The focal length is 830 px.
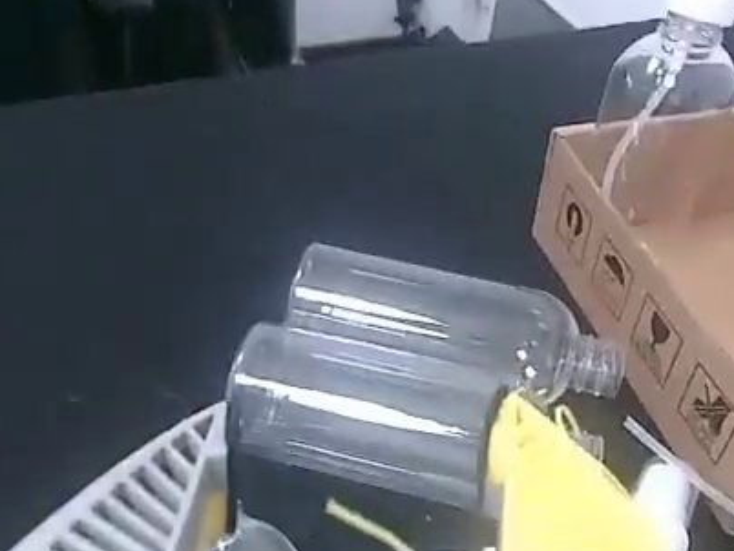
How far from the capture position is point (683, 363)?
0.291 meters

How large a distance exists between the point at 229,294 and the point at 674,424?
0.184m

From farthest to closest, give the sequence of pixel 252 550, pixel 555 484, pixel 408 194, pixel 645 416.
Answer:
pixel 408 194 > pixel 645 416 > pixel 252 550 > pixel 555 484

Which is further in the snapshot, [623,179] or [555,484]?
[623,179]

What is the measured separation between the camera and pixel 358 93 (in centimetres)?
50.2

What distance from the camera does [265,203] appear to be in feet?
1.349

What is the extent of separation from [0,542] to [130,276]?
5.36 inches

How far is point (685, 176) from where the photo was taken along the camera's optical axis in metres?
0.343

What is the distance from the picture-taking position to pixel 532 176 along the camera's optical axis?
0.439 m

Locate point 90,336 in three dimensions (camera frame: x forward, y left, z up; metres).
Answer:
(0.334, 0.114, -0.025)

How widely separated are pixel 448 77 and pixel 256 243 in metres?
0.202

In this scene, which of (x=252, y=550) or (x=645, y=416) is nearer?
(x=252, y=550)

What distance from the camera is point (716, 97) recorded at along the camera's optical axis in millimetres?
314

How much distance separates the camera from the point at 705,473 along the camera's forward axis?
0.285 meters

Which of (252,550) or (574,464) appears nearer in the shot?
(574,464)

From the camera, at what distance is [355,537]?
0.266 meters

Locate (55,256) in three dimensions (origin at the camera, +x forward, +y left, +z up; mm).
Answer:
(373, 143, 9)

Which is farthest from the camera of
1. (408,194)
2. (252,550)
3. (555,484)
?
(408,194)

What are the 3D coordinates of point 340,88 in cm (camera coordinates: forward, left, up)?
(50.8, 1.6, 11.4)

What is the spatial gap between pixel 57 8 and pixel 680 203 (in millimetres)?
543

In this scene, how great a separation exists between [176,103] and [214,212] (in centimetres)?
11.6

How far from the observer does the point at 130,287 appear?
0.358m
